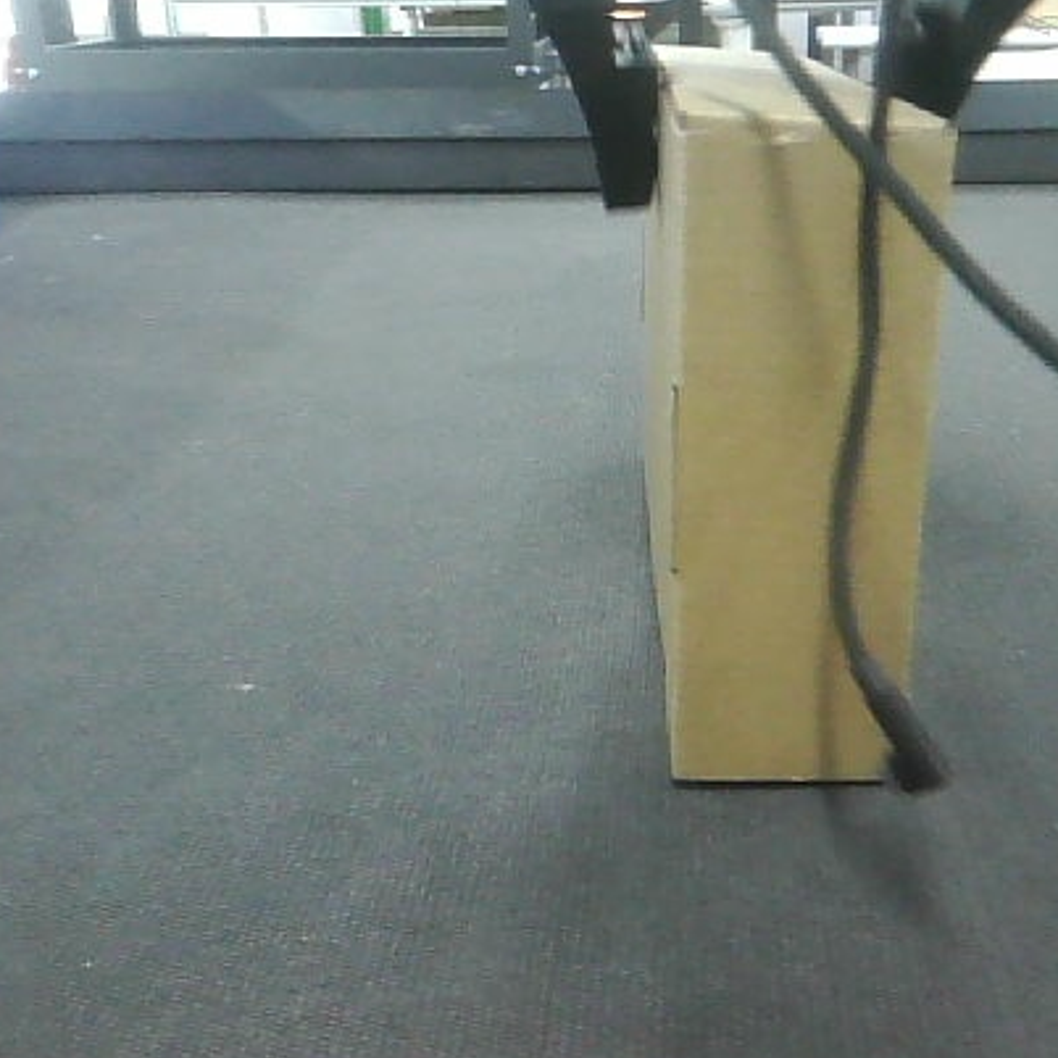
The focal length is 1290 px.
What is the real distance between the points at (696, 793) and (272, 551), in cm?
21.5
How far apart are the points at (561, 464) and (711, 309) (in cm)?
28.0
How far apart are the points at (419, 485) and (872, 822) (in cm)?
27.0
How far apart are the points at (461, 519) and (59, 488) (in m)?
0.172
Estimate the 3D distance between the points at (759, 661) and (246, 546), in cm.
24.1
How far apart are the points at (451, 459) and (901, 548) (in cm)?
29.3
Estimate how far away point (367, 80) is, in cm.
179.3
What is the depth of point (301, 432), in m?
0.569
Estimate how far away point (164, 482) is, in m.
0.518
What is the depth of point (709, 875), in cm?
28.6
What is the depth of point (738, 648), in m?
0.292
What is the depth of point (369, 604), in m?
0.415
